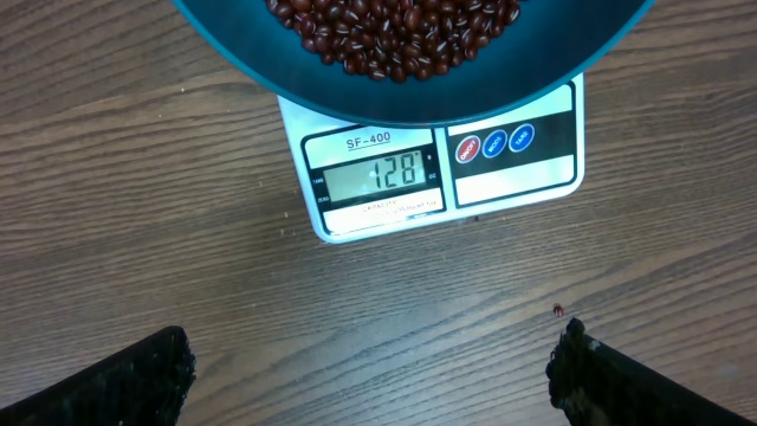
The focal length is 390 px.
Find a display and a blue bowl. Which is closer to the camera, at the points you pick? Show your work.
Display: at (393, 172), depth ≈ 20.5 cm
Blue bowl: at (563, 33), depth ≈ 13.8 cm
Depths: 13.8 < 20.5
Closer: blue bowl
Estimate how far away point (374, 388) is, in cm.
25.5
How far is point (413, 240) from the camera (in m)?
0.23
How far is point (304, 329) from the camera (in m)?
0.24
